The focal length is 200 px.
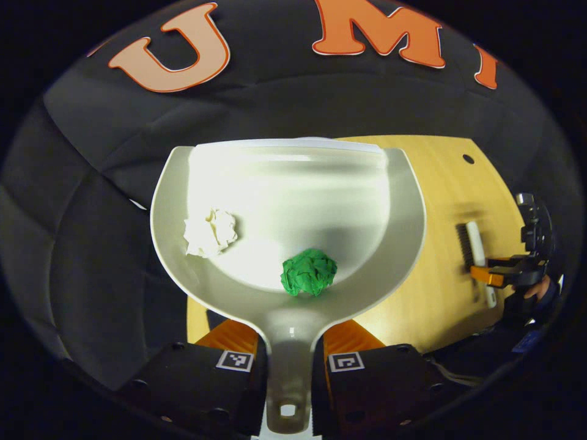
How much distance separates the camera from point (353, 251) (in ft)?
0.490

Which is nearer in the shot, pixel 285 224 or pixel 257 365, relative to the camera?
pixel 257 365

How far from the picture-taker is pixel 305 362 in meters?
0.072

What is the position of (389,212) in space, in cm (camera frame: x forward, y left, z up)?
(15.6, -8.5, 0.7)

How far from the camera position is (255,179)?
0.154 metres

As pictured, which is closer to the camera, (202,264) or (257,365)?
(257,365)

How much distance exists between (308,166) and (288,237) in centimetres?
6.7

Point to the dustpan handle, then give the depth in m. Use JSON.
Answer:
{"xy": [288, 366], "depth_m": 0.071}

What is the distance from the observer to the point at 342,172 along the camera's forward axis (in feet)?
0.515

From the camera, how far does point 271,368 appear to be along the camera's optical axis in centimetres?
7.1

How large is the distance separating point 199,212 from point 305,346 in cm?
13.3

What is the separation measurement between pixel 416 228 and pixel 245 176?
0.470 feet

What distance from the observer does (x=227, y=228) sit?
140mm

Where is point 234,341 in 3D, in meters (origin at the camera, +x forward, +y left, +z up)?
(0.078, 0.030, -0.071)

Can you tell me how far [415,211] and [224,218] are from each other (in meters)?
0.149

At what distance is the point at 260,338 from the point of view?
0.083m

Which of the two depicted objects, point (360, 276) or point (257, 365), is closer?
point (257, 365)

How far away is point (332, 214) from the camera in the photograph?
0.508 feet
